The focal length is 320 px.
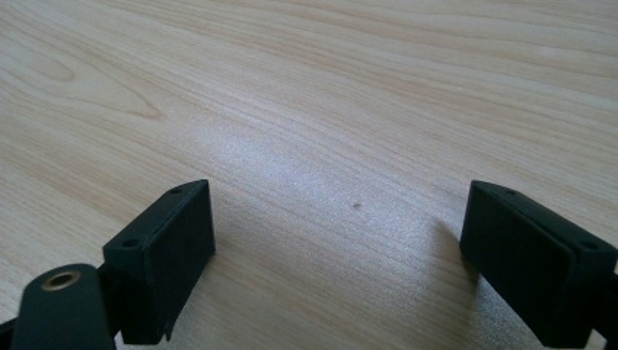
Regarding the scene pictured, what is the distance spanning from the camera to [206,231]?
84mm

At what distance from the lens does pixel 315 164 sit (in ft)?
0.386

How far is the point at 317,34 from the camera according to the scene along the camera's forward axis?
0.498 ft

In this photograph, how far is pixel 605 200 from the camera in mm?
109

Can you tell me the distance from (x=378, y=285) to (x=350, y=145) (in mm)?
52

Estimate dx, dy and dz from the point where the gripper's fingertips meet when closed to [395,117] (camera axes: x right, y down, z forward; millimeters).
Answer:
(26, -30, 15)

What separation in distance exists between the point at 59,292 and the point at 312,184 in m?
0.077

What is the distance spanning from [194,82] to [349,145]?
0.240 ft

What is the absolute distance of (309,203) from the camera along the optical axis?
0.110m

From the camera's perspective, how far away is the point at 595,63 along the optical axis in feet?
0.461

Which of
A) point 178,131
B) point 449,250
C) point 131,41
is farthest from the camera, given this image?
point 131,41

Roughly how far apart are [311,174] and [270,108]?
0.114 feet

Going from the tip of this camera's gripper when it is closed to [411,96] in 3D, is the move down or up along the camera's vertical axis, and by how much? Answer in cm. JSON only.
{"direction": "up", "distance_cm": 3.9}

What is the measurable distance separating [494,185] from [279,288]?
68mm

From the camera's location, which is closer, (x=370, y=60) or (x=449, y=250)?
(x=449, y=250)

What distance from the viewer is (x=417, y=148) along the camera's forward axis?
4.75 inches

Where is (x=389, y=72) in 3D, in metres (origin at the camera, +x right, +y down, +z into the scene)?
(0.036, -0.045, 0.139)

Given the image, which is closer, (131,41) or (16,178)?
(16,178)

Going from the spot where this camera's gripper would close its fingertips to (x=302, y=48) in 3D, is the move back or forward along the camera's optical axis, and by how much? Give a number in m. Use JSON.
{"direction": "forward", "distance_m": 0.034}

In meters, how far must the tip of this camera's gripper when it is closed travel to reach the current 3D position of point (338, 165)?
0.011

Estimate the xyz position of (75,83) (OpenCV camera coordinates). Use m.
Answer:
(-0.102, -0.040, 0.138)

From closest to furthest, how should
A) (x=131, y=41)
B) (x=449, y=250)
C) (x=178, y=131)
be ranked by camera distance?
(x=449, y=250) < (x=178, y=131) < (x=131, y=41)

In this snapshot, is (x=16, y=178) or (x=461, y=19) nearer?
(x=16, y=178)

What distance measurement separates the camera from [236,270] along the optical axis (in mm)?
100

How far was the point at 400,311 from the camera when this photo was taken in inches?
3.69

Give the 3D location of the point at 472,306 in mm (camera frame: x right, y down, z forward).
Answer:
(49, 39, 94)

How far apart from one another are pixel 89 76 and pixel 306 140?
0.103 m
